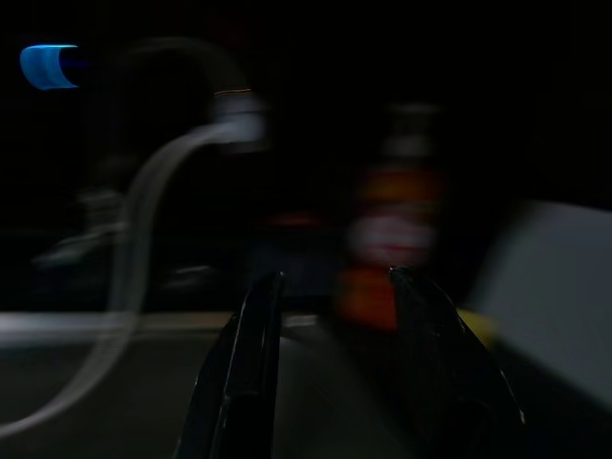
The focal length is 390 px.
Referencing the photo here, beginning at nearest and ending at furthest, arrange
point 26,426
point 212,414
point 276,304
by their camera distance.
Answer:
point 212,414, point 276,304, point 26,426

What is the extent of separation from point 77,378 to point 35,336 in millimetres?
61

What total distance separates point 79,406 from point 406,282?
437mm

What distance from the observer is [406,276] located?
3.69 inches

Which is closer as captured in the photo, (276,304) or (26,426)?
(276,304)

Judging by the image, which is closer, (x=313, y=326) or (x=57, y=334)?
(x=57, y=334)

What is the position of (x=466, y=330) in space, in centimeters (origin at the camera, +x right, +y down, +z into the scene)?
(3.3, 2.3, 7.9)

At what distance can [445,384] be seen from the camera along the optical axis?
0.067 metres

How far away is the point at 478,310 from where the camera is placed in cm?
49.5

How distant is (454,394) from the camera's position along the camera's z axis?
0.064 metres

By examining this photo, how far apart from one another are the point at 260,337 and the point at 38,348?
43.1 centimetres

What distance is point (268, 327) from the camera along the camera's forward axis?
0.080 m

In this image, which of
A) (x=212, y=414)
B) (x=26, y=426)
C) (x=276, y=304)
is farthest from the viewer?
(x=26, y=426)

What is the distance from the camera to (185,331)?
1.438 ft

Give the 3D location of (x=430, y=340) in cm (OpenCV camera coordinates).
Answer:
(2.5, 2.4, 7.5)

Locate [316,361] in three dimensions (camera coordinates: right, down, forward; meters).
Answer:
(0.013, 0.160, 0.426)

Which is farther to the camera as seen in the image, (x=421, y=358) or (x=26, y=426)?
(x=26, y=426)

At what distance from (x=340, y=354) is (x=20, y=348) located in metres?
0.334

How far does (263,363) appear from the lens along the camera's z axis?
0.234 feet

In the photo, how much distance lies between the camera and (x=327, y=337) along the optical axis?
1.512 ft

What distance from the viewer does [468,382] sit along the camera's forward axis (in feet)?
0.215

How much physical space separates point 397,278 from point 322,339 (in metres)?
0.383

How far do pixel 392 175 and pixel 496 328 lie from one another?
23.3 centimetres
